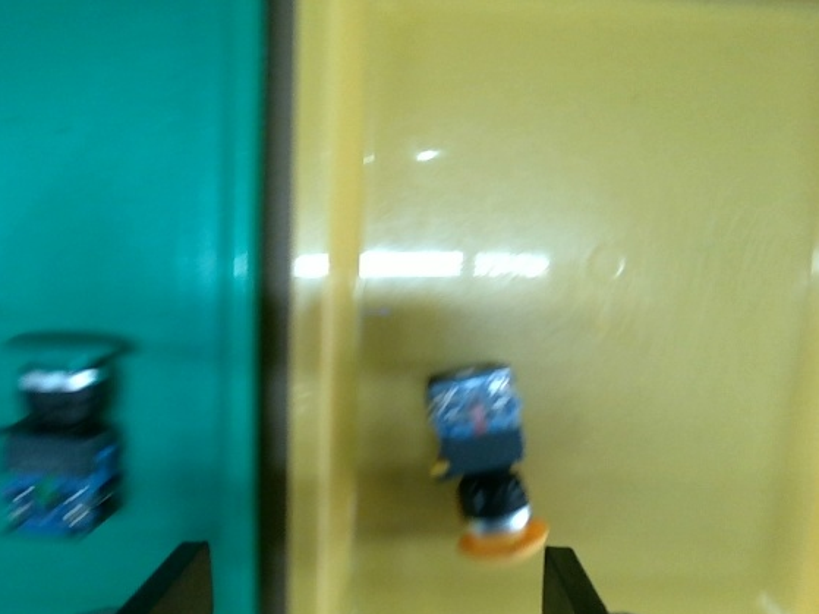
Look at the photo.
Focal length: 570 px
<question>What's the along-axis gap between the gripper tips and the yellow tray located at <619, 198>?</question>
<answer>roughly 9.7 centimetres</answer>
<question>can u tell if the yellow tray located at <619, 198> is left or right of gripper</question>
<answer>right</answer>
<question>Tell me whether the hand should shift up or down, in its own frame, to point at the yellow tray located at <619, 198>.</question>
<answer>up</answer>
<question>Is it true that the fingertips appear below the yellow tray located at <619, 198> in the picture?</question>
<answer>yes</answer>
